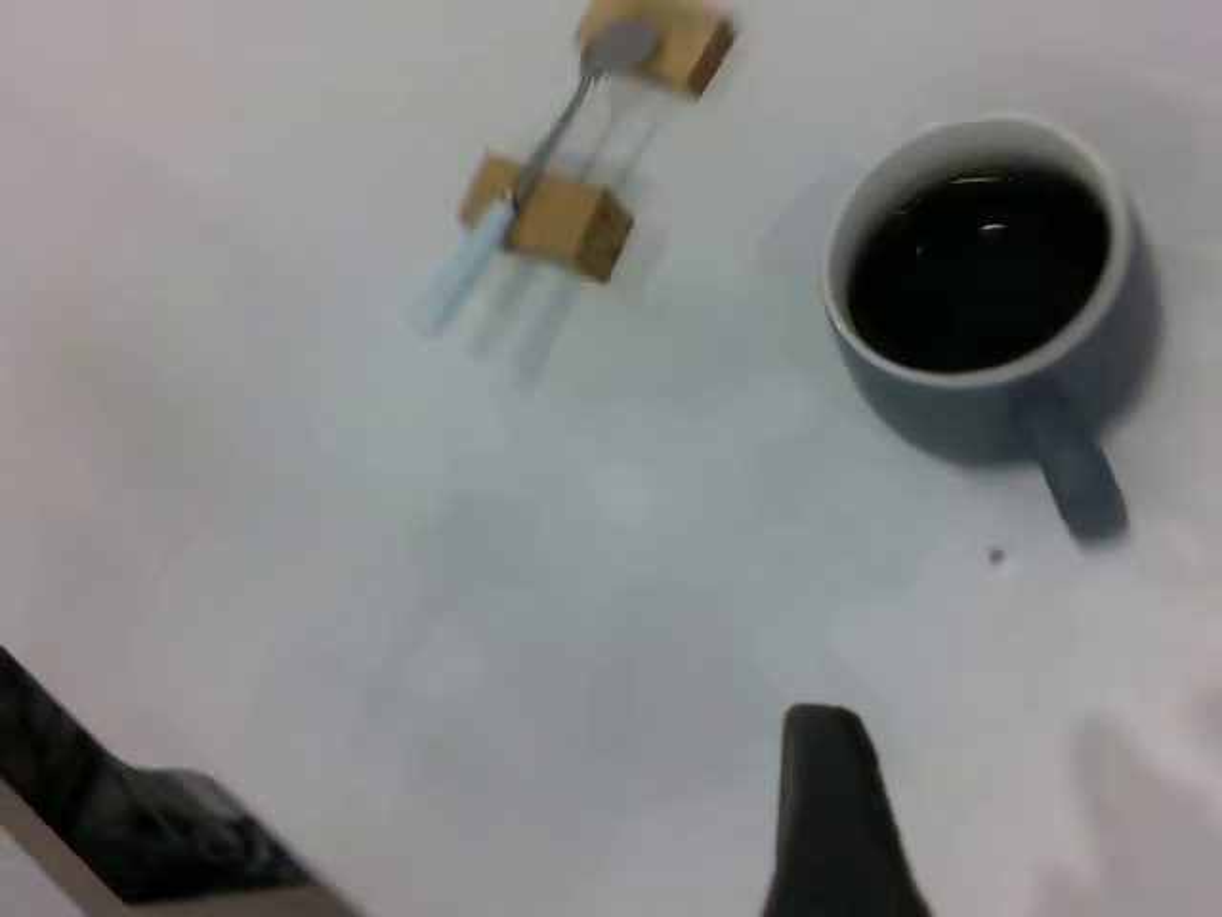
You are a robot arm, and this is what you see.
### For a vector drawn from the handle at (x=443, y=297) to the coffee in image coordinates, does its horizontal component point right or left?
right

### Trimming one side off the image so that the coffee is cut out, which side goes, the left or right?
right

### When passing the cup over to the handle, does the object travel leftward in the photo?
yes

### Suppose the planner mirrors the frame horizontally. Which side, right or left, holds the cup?
left

